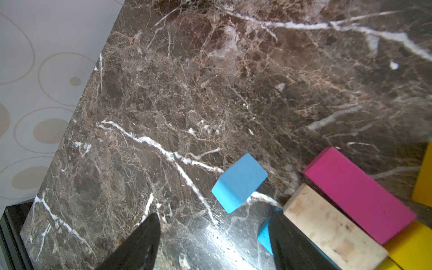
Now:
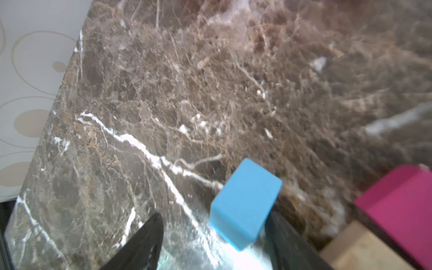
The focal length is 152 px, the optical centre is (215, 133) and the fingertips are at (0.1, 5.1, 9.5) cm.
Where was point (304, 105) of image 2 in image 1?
[273, 113]
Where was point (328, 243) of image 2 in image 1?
[288, 199]
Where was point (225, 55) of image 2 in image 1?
[221, 79]
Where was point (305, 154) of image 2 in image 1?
[274, 144]
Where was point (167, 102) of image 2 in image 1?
[178, 111]
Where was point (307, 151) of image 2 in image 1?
[275, 142]
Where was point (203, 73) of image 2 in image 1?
[205, 91]
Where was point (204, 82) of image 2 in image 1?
[206, 98]
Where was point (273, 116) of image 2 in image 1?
[254, 120]
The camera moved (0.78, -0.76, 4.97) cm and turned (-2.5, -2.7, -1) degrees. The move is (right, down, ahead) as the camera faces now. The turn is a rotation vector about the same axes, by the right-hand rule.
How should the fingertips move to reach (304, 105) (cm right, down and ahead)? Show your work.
Same point in image 1: (273, 113)
Lens distortion: small
With the camera's turn undone = (273, 113) rotated by (2.5, 2.7, 1) degrees = (282, 107)
Disparity in x = 282 - 304 = -22 px
Pixels from centre = 282 - 215 = 67 px
Depth = (focal length * move right - pixels from centre * move ahead) / disparity = (152 * 0.78 - 67 * 4.97) / (-22) = (118.56 - 332.99) / (-22) = -214.43 / (-22) = 9.7 cm
Right of the camera = (x - centre x) * depth / focal length = (304 - 215) * 9.7 / 152 = 5.7 cm
Down from the camera = (y - centre y) * depth / focal length = (105 - 133) * 9.7 / 152 = -1.8 cm
Offset = (right, down, depth) - fingertips = (5.7, -1.8, 9.7) - (0.1, 5.1, 9.5) = (5.6, -6.9, 0.2) cm
If I closed now, would that point be between the fingertips? no
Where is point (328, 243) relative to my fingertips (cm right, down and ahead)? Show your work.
Same point in image 1: (288, 199)
Lens distortion: small
With the camera's turn undone = (288, 199) rotated by (2.5, 2.7, 1) degrees = (294, 194)
Disparity in y = 194 - 243 = -49 px
Pixels from centre = 194 - 133 = 61 px
Depth = (focal length * move down - pixels from centre * move ahead) / disparity = (152 * (-0.76) - 61 * 4.97) / (-49) = (-115.52 - 303.17) / (-49) = -418.69 / (-49) = 8.5 cm
Right of the camera ≈ 6.4 cm
Down from the camera ≈ 5.8 cm
Offset = (right, down, depth) - fingertips = (6.4, 5.8, 8.5) - (0.1, 5.1, 9.5) = (6.3, 0.7, -1.0) cm
If I closed now, would that point be between the fingertips? no
